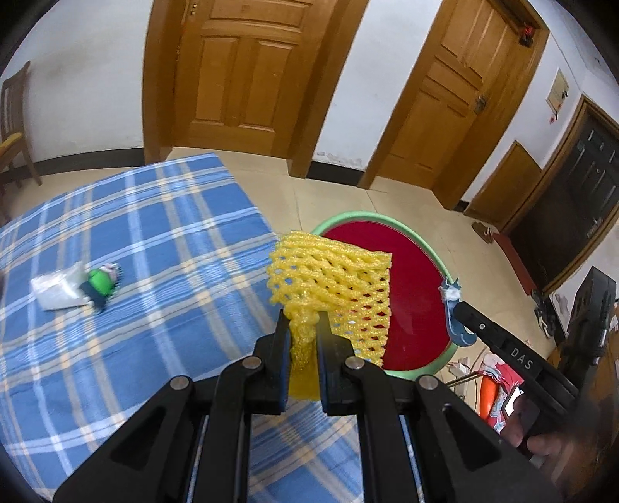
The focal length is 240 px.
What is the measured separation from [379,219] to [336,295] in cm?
26.1

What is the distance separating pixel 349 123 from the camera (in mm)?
1131

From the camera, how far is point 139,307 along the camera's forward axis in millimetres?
164

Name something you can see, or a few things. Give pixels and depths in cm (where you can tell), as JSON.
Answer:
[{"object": "blue checked tablecloth", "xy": [155, 248], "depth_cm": 20.4}, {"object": "green cap", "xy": [101, 282]}, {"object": "bin", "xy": [411, 271], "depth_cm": 37.8}, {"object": "yellow foam fruit net", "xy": [332, 278]}]

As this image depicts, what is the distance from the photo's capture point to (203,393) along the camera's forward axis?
0.06m

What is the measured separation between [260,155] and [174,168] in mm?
1260

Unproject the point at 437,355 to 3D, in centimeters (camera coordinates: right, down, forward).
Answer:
(15.7, 11.9, 23.6)

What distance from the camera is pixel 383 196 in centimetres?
151.9

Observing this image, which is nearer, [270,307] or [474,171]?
[270,307]

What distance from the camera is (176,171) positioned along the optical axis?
29.0cm

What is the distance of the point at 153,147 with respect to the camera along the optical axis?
40.51 inches

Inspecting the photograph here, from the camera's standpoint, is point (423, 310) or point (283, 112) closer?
point (423, 310)

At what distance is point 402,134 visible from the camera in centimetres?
142.1

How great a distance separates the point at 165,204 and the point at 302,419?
26.6 centimetres

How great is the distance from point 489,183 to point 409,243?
192.8cm

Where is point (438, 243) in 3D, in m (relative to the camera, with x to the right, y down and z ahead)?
(0.856, -0.085, 1.376)

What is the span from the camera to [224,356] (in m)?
0.16

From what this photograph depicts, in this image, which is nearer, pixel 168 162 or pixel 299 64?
pixel 168 162
